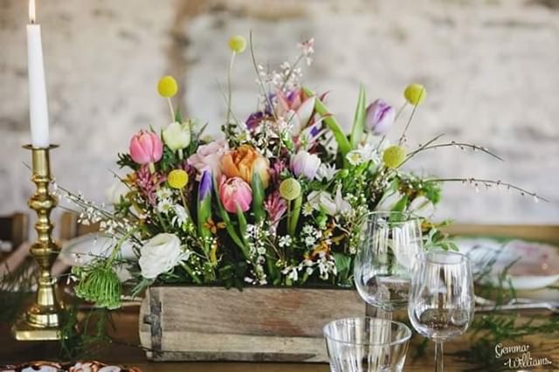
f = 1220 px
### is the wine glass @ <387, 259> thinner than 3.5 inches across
yes

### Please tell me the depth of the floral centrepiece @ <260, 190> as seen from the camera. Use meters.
Somewhere near 1.471 meters.

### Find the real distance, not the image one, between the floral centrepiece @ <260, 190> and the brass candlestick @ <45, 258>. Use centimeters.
Straight line: 31.3 centimeters.

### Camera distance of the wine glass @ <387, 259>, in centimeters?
Somewhere near 140.2 centimeters.

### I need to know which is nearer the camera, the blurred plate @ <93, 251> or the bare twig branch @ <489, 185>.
The bare twig branch is closer to the camera.

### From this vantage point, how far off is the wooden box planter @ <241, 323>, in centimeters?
Roughly 148.9 centimeters from the viewpoint.

